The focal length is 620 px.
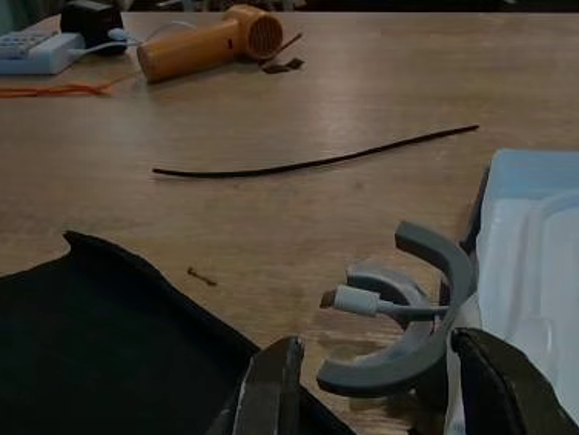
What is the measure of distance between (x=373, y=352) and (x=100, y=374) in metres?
0.097

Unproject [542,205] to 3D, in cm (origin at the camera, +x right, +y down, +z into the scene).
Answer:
(9.6, -0.5, 23.2)

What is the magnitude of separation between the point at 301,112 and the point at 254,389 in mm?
365

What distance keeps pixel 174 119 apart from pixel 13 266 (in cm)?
17.9

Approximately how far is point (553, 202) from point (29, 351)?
20.3 centimetres

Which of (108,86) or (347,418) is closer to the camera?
(347,418)

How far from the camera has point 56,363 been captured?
0.224 m

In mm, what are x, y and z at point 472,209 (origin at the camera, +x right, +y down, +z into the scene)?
(91, -3, 308)

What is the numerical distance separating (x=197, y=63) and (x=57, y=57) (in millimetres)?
126

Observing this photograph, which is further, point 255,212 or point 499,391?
point 255,212

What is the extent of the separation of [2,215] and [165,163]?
0.308 feet

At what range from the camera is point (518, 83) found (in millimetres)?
453

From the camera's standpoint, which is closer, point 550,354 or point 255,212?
point 550,354

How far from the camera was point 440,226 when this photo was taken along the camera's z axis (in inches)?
11.76

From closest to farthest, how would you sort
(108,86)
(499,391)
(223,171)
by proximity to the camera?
(499,391)
(223,171)
(108,86)

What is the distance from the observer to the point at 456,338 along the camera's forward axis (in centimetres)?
11.0

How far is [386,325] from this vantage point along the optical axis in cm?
24.2

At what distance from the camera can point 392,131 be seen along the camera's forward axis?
0.399m

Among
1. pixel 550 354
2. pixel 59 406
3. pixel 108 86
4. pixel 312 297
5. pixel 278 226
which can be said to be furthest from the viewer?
pixel 108 86

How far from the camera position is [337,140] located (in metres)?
0.393

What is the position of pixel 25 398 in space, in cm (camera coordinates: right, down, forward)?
(-8.7, 6.0, 20.8)

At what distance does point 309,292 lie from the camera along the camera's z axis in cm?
26.5

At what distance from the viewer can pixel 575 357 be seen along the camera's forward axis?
17.5cm
